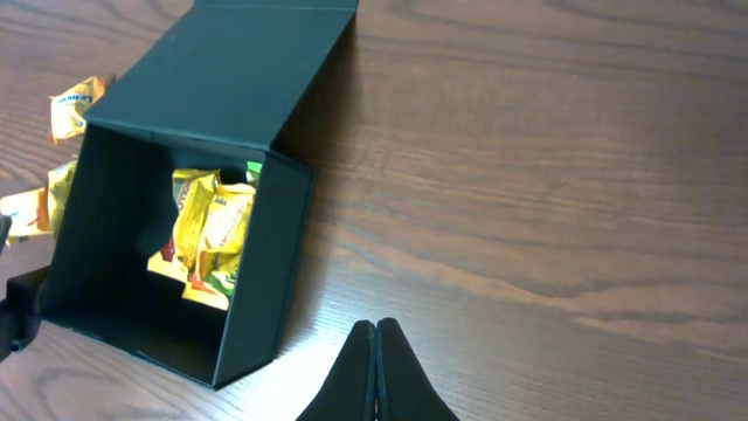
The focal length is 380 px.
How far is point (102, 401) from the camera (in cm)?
39.9
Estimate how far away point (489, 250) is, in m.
0.31
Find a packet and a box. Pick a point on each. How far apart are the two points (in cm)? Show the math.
Packet: at (71, 104), depth: about 41.4 cm
Box: at (193, 112), depth: about 31.9 cm
Difference across the image: about 18.3 cm
Depth difference = 41.4 - 31.9 = 9.5 cm
Straight-line distance = sqrt(difference across the image^2 + depth difference^2) = sqrt(18.3^2 + 9.5^2) = 20.6 cm
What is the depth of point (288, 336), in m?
0.35
